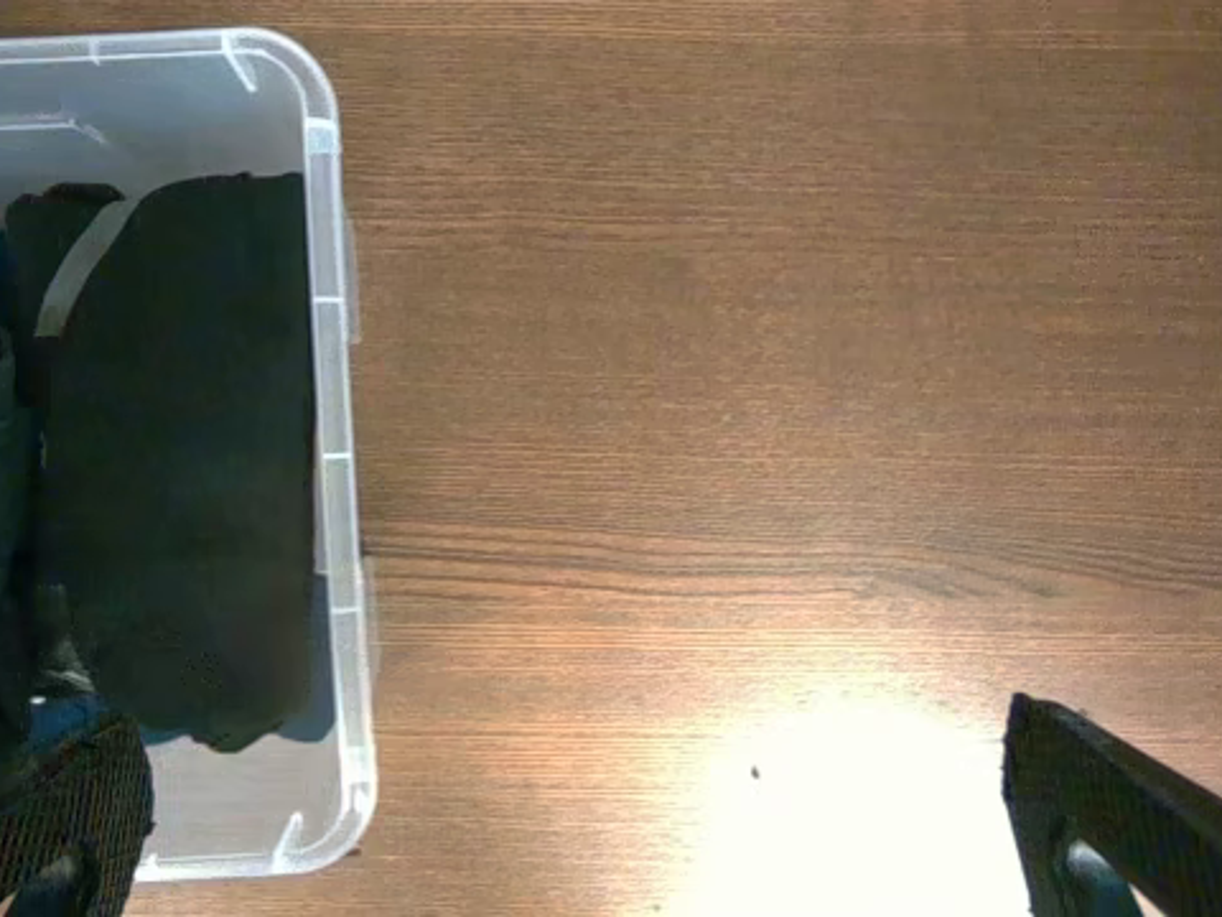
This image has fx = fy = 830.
Question: Measured side to side, is the garment located at 176,505 larger than 1.8 inches? Write 1 for yes and 0 for no.
Answer: 1

Question: length the garment located at 176,505 please
I need it in inches. Reply in plain English.
Answer: Judging from the image, the garment located at 176,505 is about 7.0 inches long.

